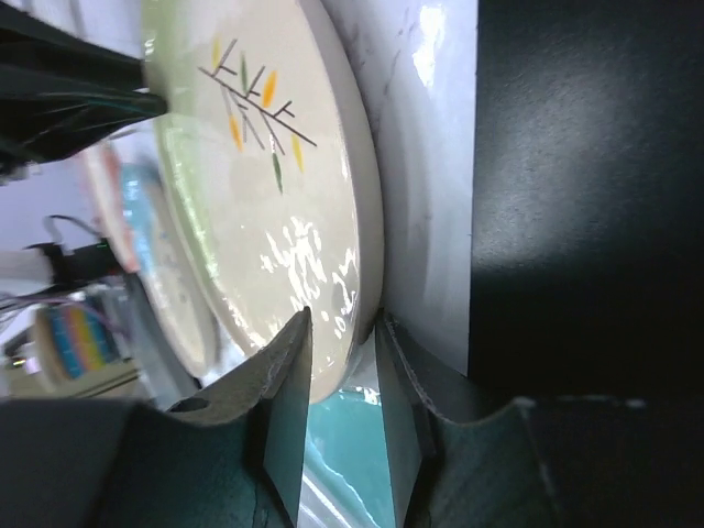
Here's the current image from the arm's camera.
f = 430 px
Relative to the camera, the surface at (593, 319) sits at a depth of 3.0 inches.
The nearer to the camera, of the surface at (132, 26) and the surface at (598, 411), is the surface at (598, 411).
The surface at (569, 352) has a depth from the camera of 3.3 inches.
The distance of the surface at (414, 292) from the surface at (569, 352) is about 2.1 inches.
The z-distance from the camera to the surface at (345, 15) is 4.7 inches.
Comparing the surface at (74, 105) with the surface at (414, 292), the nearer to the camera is the surface at (414, 292).
